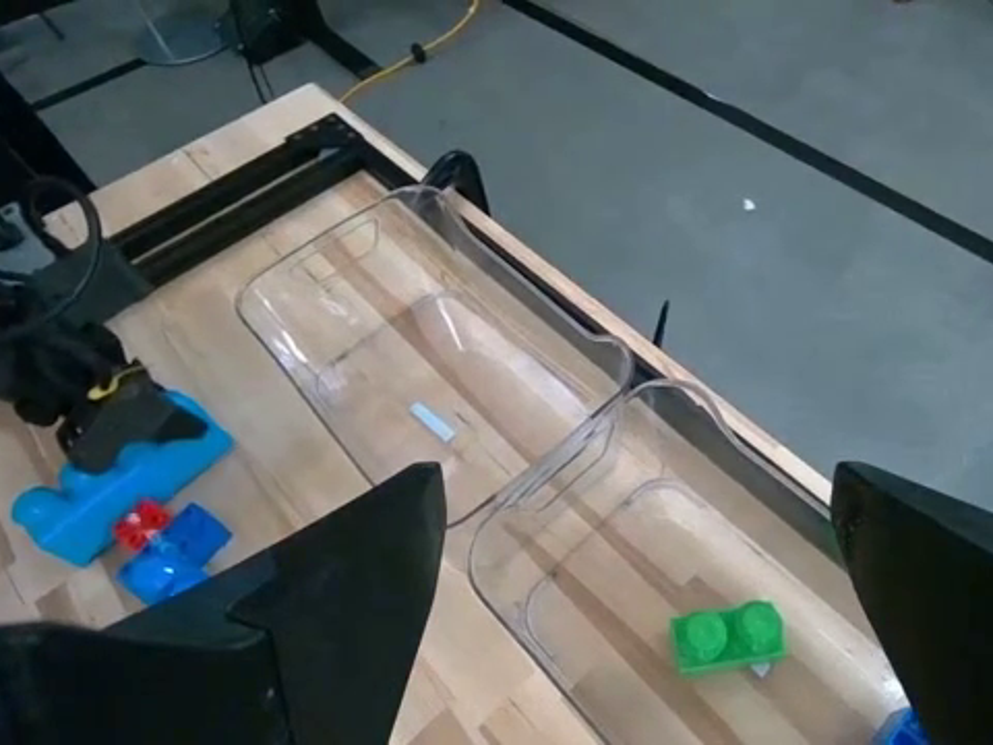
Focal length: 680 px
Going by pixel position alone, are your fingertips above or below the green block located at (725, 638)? above
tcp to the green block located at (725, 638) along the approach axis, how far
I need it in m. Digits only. 0.208
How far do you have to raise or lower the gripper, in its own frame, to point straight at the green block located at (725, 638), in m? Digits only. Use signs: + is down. 0.218
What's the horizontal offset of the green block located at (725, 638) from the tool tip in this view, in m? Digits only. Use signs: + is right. 0.069
